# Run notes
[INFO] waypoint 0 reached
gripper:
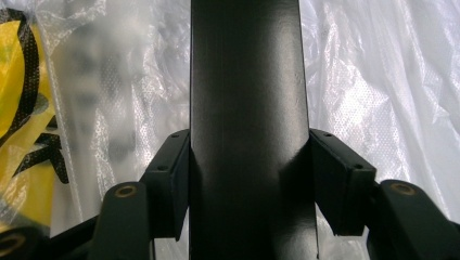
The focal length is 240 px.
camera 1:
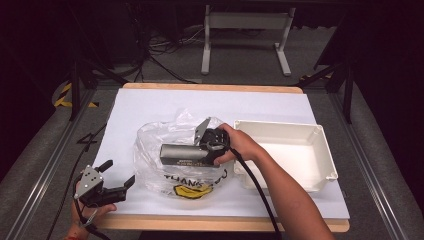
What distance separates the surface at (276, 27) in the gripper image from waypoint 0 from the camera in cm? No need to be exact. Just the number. 9
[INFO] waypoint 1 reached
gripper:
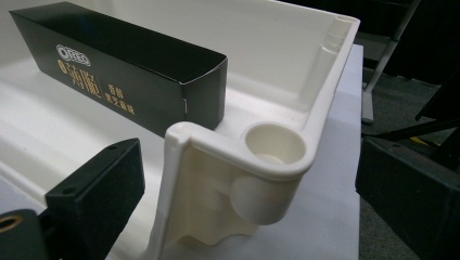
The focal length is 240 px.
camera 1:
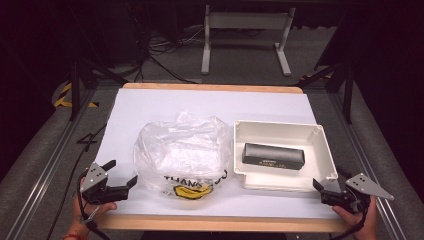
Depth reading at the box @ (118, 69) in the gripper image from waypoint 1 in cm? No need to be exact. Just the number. 15
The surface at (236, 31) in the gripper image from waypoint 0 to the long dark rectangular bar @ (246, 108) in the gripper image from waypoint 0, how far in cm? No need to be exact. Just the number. 3
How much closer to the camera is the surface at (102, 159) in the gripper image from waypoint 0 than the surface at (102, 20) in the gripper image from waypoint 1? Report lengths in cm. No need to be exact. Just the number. 7
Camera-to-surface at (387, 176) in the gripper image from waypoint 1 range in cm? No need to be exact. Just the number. 8
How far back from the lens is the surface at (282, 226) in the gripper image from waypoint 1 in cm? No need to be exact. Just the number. 13
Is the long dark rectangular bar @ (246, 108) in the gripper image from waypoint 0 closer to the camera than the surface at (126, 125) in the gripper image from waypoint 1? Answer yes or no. yes
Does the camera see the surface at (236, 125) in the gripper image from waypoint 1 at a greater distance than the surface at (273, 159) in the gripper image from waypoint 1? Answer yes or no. yes
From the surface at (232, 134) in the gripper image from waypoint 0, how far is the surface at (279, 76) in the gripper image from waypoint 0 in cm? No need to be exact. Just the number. 3
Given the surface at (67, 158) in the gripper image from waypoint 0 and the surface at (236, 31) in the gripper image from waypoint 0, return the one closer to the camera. surface at (236, 31) in the gripper image from waypoint 0
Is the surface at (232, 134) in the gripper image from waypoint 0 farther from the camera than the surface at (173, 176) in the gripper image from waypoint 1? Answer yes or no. yes
